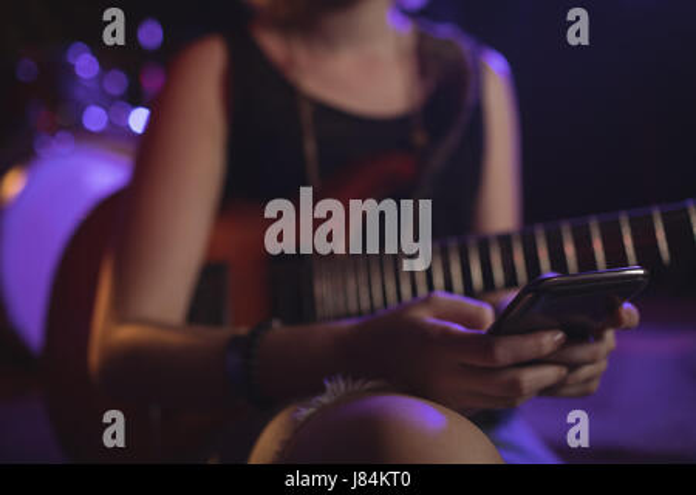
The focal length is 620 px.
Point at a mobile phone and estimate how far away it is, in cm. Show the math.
Location: (571, 302)
Endpoints: (491, 327), (648, 277)
Span in pixels = √((648 - 491)² + (327 - 277)²) = 165 px
Actual span ≈ 11.2 cm
Distance from the camera = focal length × actual span / span in pixels = 620 × 11.2 / 165 = 42.1 cm
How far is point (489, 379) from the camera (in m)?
0.456
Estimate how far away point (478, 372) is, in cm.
45.8
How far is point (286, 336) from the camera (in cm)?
59.0
